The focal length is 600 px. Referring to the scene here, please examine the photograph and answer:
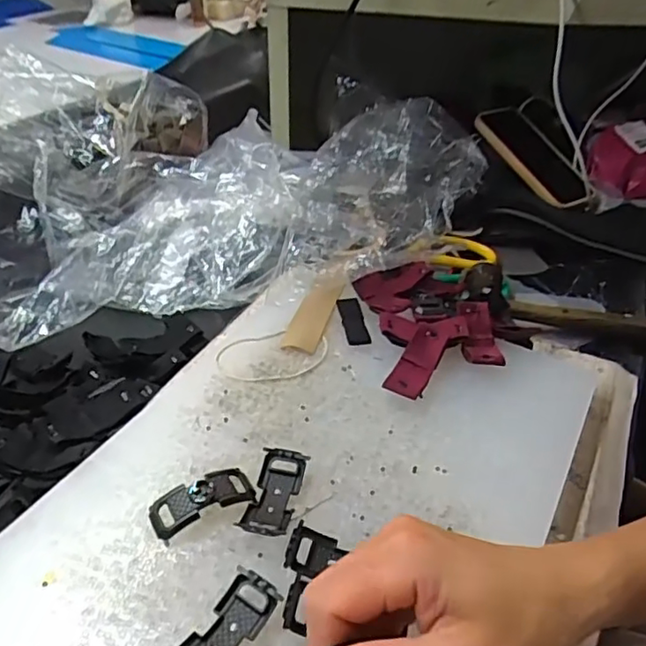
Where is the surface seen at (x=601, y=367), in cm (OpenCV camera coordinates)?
(22.2, 3.6, 47.6)

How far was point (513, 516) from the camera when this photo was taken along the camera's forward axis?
13.62 inches

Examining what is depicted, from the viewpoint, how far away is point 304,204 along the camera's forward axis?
2.016 feet

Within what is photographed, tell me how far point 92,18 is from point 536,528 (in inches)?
44.06

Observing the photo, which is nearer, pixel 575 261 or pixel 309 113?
pixel 575 261

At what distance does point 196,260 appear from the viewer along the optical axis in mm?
561

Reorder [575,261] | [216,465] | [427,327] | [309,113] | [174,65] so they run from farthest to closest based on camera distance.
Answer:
1. [174,65]
2. [309,113]
3. [575,261]
4. [427,327]
5. [216,465]

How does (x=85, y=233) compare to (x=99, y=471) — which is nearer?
(x=99, y=471)

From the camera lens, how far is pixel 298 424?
397mm

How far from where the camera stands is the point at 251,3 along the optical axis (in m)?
1.165

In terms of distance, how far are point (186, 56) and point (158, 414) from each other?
2.465 feet

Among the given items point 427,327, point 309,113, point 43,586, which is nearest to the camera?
point 43,586

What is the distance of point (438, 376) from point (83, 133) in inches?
18.07

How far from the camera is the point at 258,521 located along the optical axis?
333mm

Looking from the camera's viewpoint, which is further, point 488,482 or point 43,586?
point 488,482

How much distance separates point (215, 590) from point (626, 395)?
13.41 inches

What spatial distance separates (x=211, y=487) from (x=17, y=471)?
4.98 inches

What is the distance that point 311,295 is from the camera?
1.588 feet

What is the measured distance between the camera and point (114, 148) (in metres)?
0.642

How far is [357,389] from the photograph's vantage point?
0.422 metres

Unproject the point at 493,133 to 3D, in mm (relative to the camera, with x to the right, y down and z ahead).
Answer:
(204, -227, 726)

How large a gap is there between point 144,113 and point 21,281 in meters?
0.198

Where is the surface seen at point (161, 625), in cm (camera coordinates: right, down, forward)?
(-7.8, 14.6, 29.2)
